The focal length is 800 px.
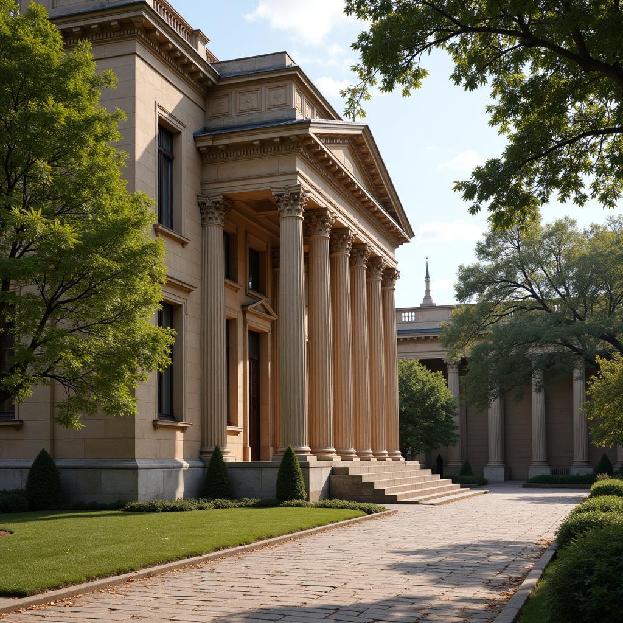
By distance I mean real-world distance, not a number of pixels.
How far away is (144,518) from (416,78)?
37.4 ft

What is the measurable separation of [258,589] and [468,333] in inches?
1544

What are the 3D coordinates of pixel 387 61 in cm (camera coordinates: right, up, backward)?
(140, 462, -1482)

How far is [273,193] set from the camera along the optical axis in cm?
2706

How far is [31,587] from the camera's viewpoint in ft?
32.1

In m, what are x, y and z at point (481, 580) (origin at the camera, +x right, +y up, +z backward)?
(2.39, -3.78, -11.25)

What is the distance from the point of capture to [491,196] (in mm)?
16703

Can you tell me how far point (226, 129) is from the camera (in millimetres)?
27562

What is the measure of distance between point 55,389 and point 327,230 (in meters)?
12.0

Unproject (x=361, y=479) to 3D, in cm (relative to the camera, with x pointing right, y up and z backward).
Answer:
(167, -563, -2695)

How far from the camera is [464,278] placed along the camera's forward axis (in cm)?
4759

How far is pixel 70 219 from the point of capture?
16.7 meters

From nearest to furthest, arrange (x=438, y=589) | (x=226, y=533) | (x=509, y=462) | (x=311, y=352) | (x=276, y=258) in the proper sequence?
1. (x=438, y=589)
2. (x=226, y=533)
3. (x=311, y=352)
4. (x=276, y=258)
5. (x=509, y=462)

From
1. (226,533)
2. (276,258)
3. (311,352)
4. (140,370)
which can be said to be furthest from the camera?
(276,258)

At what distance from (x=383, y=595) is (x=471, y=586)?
1.53m

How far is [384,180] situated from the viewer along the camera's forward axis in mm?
36562

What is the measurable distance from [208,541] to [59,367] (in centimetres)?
518

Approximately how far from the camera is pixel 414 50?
49.2ft

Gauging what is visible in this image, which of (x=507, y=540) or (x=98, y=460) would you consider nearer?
(x=507, y=540)

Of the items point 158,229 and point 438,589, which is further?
point 158,229

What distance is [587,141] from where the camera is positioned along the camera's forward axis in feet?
56.5

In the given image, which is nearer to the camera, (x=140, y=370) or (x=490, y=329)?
(x=140, y=370)

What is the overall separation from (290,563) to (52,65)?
1107cm
